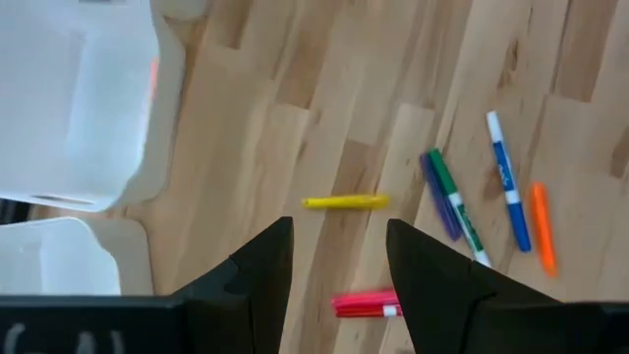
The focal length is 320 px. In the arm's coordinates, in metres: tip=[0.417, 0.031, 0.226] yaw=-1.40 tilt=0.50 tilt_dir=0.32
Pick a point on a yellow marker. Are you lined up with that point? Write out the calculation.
Yellow marker: at (344, 202)
Going straight down, the gripper lands at: (345, 230)
Error right in the image ≈ 0.000 m
Error up in the image ≈ 0.027 m
Image right, in the arm's axes = (cos(yaw), sin(yaw)) = (cos(-1.40), sin(-1.40)) = (0.170, -0.985)
Image up, in the arm's axes = (-sin(yaw), cos(yaw)) = (0.985, 0.170)
Move = error right · image right + error up · image up = 0.000 · (0.170, -0.985) + 0.027 · (0.985, 0.170) = (0.027, 0.005) m
New position = tip + move = (0.417, 0.031) + (0.027, 0.005) = (0.444, 0.036) m
Length of the move = √(0.027² + 0.005²) = 0.027 m
Lined up (within 0.02 m)? 0.027 ≥ 0.02, so no
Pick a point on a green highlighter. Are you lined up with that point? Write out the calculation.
Green highlighter: at (444, 175)
Going straight down, the gripper lands at: (345, 230)
Error right in the image ≈ 0.096 m
Error up in the image ≈ 0.051 m
Image right, in the arm's axes = (cos(yaw), sin(yaw)) = (cos(-1.40), sin(-1.40)) = (0.170, -0.985)
Image up, in the arm's axes = (-sin(yaw), cos(yaw)) = (0.985, 0.170)
Move = error right · image right + error up · image up = 0.096 · (0.170, -0.985) + 0.051 · (0.985, 0.170) = (0.067, -0.086) m
New position = tip + move = (0.417, 0.031) + (0.067, -0.086) = (0.484, -0.055) m
Length of the move = √(0.067² + (-0.086)²) = 0.109 m
Lined up (within 0.02 m)? 0.109 ≥ 0.02, so no
